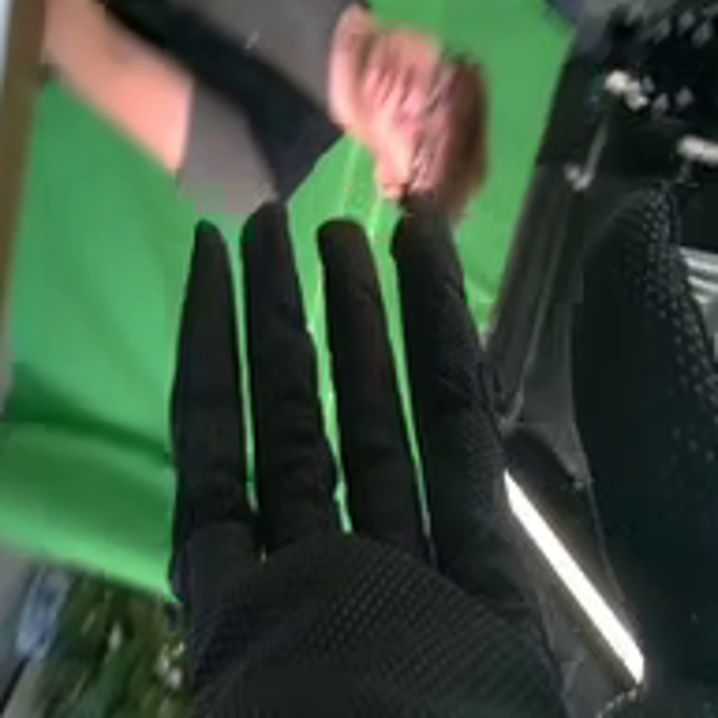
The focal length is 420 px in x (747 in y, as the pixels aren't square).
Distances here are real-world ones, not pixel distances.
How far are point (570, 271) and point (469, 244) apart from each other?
1339mm

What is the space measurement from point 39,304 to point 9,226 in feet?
3.638

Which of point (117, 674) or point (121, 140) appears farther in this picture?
point (117, 674)

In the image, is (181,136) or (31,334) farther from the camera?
(31,334)

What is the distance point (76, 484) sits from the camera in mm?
1318

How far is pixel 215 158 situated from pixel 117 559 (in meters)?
0.999

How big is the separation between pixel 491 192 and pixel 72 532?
1.540 metres

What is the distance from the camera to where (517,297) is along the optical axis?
2852mm

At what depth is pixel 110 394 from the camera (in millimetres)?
1315

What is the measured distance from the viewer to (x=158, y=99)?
688 mm

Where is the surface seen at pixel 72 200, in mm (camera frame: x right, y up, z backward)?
(-843, 264, -1214)

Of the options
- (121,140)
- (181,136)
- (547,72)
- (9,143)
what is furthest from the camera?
(547,72)

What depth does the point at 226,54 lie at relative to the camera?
0.736 m

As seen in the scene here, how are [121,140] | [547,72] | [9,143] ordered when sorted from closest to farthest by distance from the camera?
[9,143] → [121,140] → [547,72]

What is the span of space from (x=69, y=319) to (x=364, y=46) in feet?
3.449

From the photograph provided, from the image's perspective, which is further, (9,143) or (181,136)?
(181,136)

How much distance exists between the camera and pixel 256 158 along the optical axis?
0.779m

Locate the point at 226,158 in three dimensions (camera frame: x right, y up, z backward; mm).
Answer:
(-239, 202, -752)

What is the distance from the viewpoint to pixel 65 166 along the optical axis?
1.196 m

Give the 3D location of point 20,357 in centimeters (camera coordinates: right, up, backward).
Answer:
(-103.2, 0.3, -125.0)

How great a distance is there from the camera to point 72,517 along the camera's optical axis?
132.3 centimetres

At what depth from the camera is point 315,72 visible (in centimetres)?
79.9

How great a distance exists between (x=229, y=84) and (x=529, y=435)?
2.350 meters
